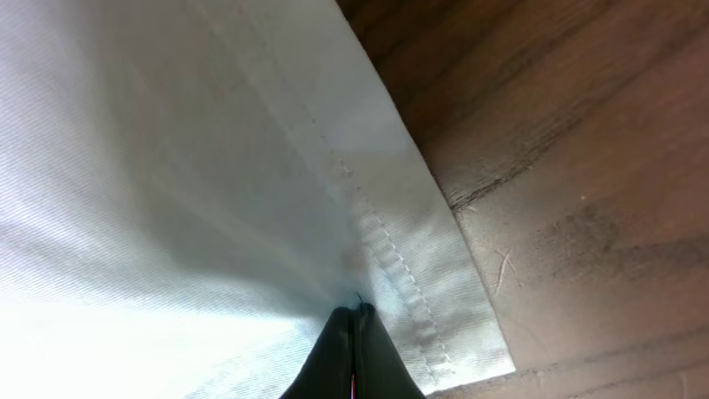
Q1. What distance separates the cloth at (158, 162) from the camera? [cm]
A1. Somewhere near 7.9 centimeters.

Q2. Tell me the distance from the viewpoint to the surface at (142, 348). [cm]
A2. Close to 10.2 centimeters.

Q3. At what distance from the camera does the stitched hem at (393, 268) appear? [cm]
A3. Maybe 8.9 centimeters.

